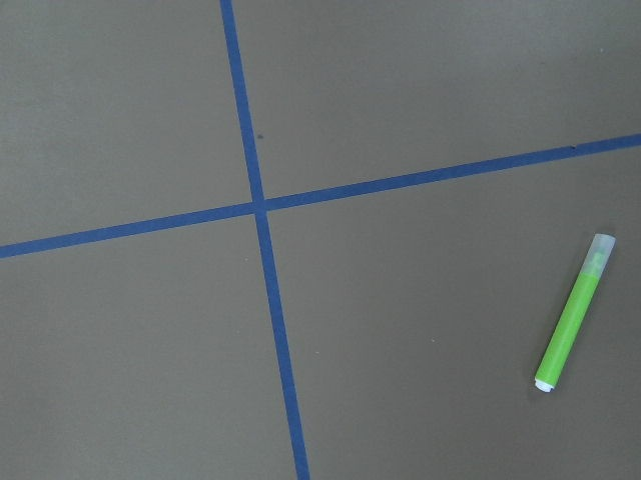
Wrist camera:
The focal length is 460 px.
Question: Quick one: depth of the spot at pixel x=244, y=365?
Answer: Roughly 0.381 m.

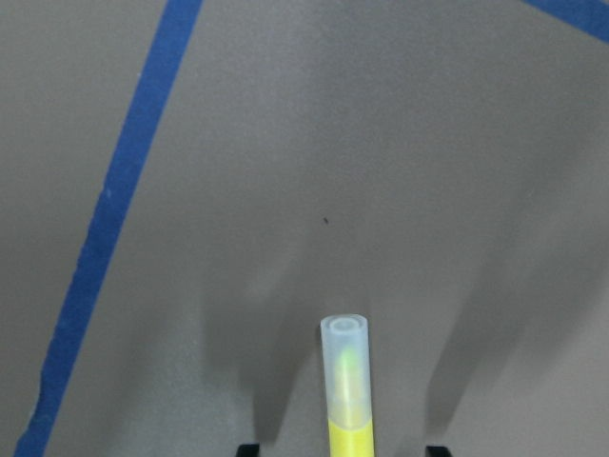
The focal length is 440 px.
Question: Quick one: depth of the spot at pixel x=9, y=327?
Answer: Roughly 0.152 m.

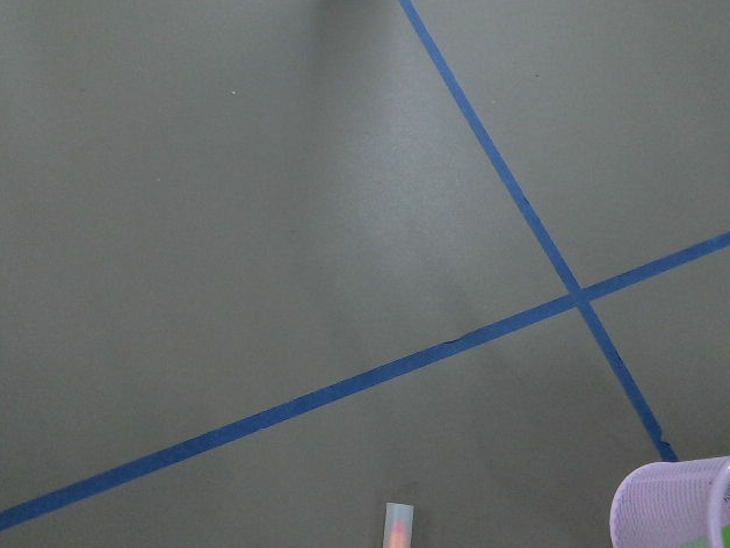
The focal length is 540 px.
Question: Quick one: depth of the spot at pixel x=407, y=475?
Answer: Roughly 0.327 m.

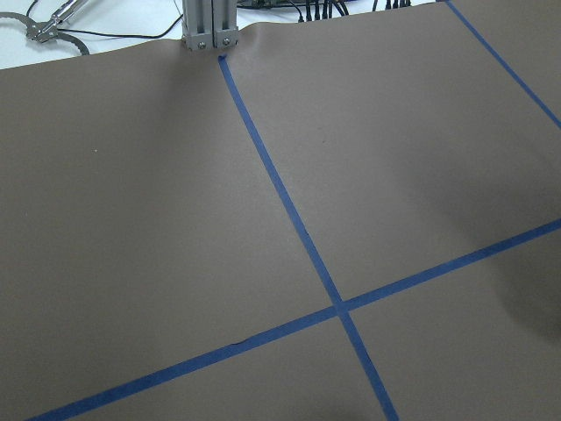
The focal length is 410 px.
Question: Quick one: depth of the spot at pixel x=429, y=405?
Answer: Roughly 0.341 m.

